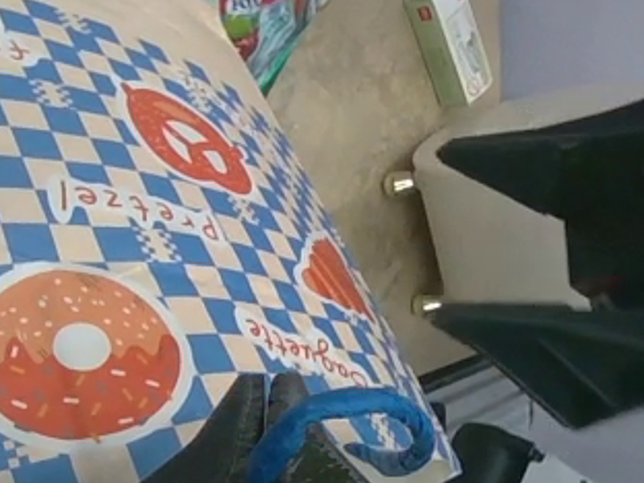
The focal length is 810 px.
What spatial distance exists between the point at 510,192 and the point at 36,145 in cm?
23.4

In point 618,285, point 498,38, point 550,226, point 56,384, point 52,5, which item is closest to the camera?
point 56,384

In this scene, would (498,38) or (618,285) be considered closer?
(618,285)

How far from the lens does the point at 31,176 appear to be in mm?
201

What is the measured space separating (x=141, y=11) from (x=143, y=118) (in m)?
0.083

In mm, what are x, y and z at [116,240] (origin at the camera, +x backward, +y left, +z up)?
(-203, 52, 0)

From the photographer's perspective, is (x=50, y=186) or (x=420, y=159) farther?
(x=420, y=159)

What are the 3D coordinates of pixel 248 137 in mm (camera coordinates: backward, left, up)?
(-299, 27, 39)

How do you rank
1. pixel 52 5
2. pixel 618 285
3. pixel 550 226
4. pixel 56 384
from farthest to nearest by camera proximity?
1. pixel 550 226
2. pixel 618 285
3. pixel 52 5
4. pixel 56 384

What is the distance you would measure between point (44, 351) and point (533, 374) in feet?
0.694

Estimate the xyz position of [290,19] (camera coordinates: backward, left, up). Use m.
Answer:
(-0.542, 0.022, 0.149)

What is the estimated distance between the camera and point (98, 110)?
238 mm

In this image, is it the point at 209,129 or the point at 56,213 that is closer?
the point at 56,213

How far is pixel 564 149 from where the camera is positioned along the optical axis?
353 mm

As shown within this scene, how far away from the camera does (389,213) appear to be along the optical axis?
74.5 cm

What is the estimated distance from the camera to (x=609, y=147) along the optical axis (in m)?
0.350

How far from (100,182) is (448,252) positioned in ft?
1.713

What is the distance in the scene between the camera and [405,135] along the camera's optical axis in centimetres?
76.0

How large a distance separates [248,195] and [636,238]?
0.590 ft

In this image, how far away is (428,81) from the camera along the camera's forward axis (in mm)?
785

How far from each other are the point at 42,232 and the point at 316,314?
8.8cm

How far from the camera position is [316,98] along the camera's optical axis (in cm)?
66.5

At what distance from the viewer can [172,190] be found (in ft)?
0.766
